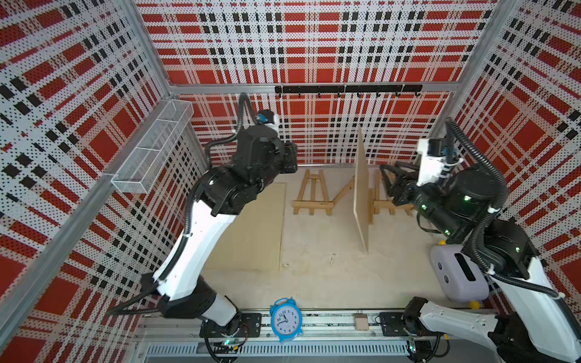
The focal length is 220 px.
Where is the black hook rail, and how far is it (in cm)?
(358, 89), 90.2 cm
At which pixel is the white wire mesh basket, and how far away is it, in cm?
(144, 166), 71.9 cm
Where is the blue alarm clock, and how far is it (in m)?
(286, 320), 0.735 m
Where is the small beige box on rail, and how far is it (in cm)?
(362, 323), 74.9 cm
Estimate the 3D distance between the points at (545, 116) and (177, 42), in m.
1.181
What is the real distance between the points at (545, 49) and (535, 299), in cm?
68.5
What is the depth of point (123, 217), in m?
0.699
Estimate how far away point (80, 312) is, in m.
0.561
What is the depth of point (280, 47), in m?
0.810
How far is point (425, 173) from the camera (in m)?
0.425
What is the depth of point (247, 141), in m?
0.370
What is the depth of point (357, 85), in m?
0.913
